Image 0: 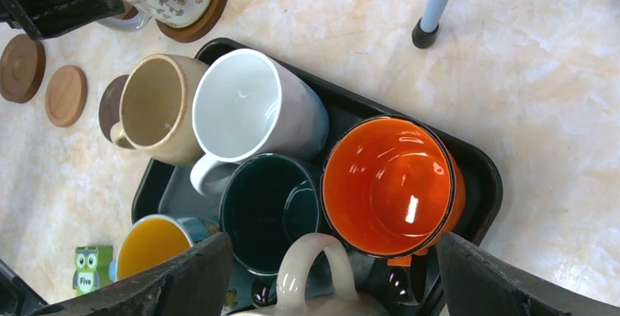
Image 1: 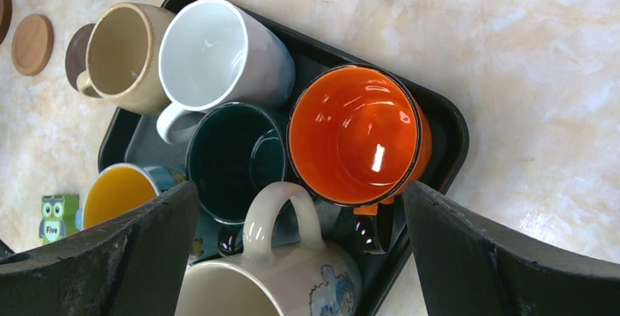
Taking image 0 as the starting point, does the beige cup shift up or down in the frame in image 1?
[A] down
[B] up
B
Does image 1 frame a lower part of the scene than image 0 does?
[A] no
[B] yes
B
